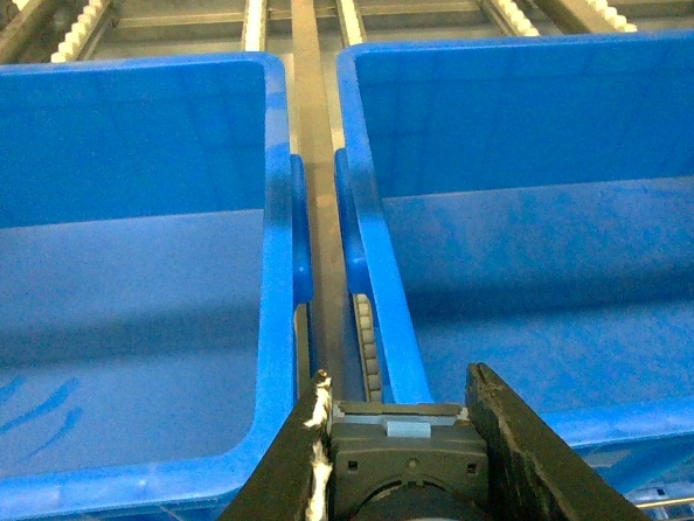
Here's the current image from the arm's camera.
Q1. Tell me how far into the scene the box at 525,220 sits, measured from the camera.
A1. 0.478 metres.

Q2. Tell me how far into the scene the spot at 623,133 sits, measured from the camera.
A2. 0.461 metres.

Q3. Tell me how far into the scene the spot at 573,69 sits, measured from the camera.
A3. 0.400 metres.

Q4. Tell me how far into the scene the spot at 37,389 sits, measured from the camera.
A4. 0.370 metres.

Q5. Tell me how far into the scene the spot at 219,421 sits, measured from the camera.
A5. 0.351 metres.

